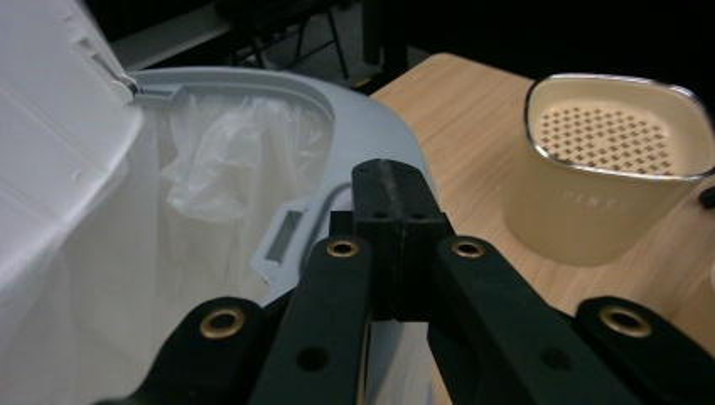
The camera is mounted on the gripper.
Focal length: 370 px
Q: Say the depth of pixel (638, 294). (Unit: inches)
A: Estimated at 13.4 inches.
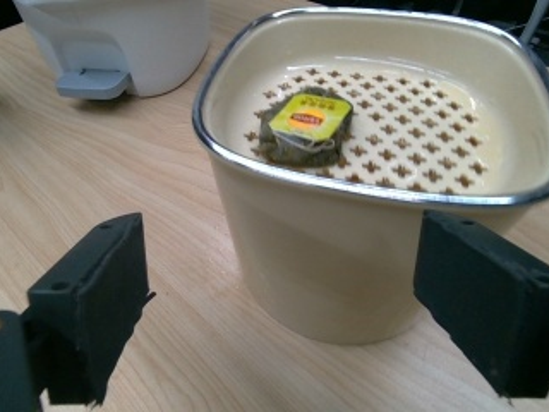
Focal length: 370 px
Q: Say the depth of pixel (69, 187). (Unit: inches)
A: Estimated at 11.6 inches.
